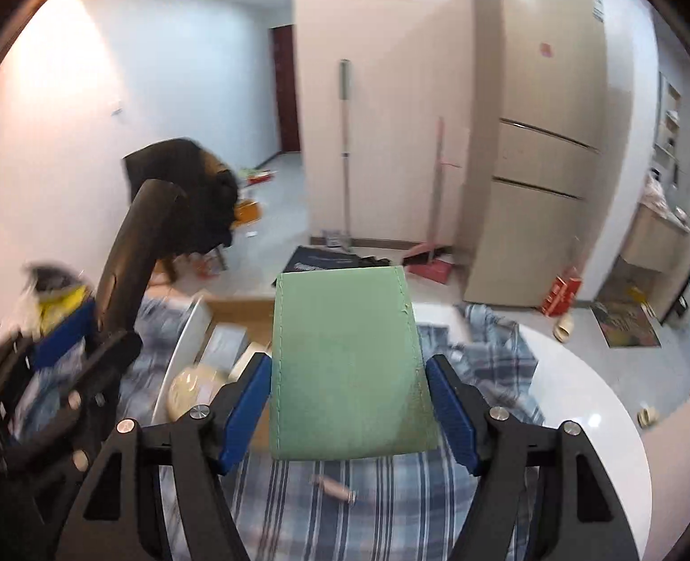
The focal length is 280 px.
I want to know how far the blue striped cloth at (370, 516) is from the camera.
The camera is 0.179 meters from the blue striped cloth at (370, 516).

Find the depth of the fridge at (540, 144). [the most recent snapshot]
Maybe 0.779 meters.

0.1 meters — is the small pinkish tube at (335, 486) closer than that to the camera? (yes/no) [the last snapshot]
no

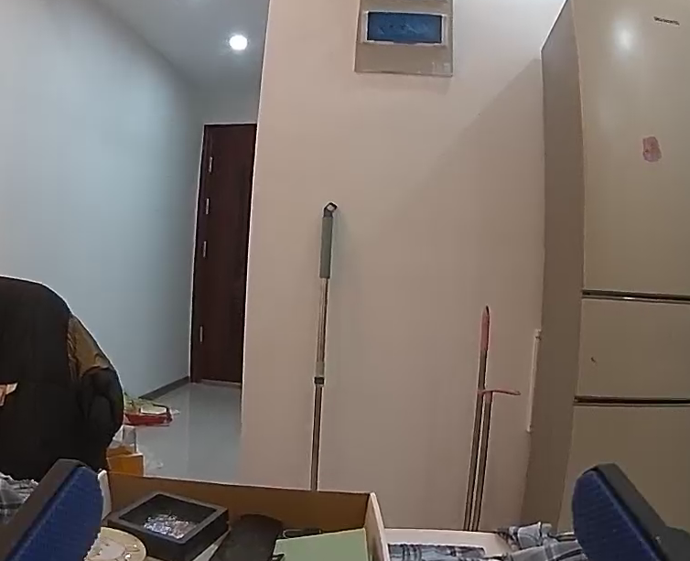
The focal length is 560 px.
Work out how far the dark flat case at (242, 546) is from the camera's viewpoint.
The camera is 0.368 meters from the dark flat case at (242, 546).

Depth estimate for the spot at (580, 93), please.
The spot at (580, 93) sits about 1.224 meters away.

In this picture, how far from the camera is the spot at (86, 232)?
2.930 meters, roughly.

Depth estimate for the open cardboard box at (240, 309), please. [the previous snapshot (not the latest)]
I'd say 0.347 meters.

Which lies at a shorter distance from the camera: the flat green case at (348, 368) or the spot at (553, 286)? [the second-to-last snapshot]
The flat green case at (348, 368) is in front.

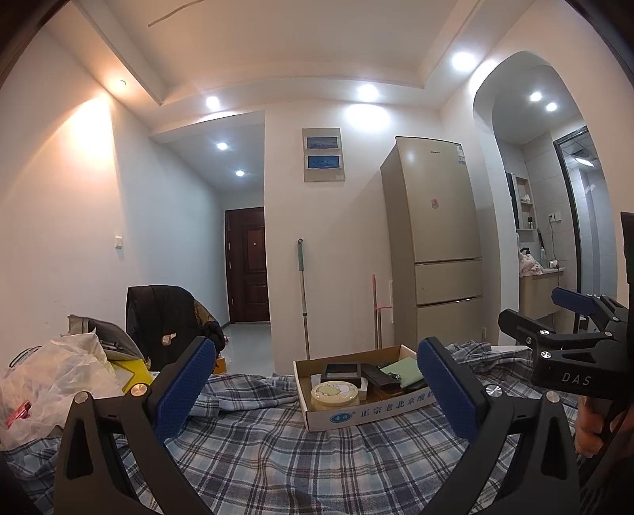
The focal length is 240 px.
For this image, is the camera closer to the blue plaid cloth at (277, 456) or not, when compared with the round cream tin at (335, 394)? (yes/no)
yes

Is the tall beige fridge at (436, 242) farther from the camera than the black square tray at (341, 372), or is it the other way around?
The tall beige fridge, I'd say.

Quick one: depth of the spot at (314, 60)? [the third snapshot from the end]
Somewhere near 1.113 meters.

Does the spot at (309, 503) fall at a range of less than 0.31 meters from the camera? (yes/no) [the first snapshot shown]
yes

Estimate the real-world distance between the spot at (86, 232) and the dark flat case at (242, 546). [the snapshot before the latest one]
Around 2.947 meters.

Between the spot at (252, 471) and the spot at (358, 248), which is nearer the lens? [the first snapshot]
Closer: the spot at (252, 471)

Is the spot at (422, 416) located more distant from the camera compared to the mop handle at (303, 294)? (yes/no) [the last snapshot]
no

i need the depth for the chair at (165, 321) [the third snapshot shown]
That's 1.245 meters.

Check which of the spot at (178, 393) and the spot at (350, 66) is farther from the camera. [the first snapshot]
The spot at (350, 66), it's more distant.

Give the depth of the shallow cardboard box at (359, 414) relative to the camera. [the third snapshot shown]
Maybe 0.291 meters.

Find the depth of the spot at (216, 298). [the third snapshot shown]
The camera is 3.800 meters from the spot at (216, 298).

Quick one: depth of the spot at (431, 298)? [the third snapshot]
Roughly 1.330 meters from the viewpoint.

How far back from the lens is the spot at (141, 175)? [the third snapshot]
It's 1.777 meters away.

